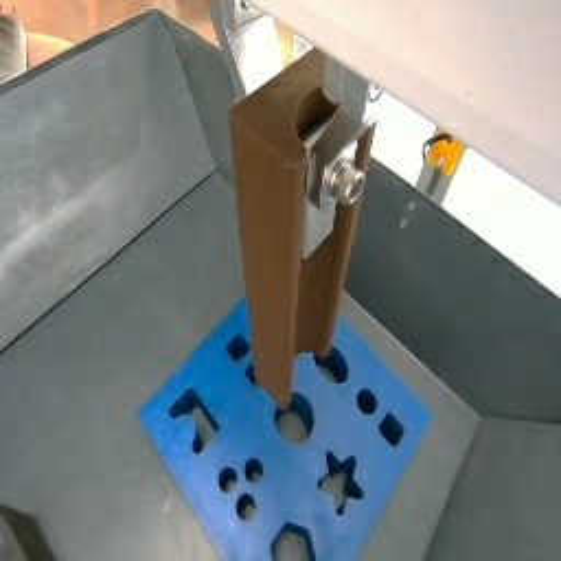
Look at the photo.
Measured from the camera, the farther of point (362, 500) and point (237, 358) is point (237, 358).
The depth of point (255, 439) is 358 mm.
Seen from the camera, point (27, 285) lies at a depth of 451 mm.
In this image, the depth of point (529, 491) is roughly 338 mm.
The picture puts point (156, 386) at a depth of 430 mm.
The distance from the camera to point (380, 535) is 366 mm.
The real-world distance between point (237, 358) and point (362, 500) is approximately 193 mm.
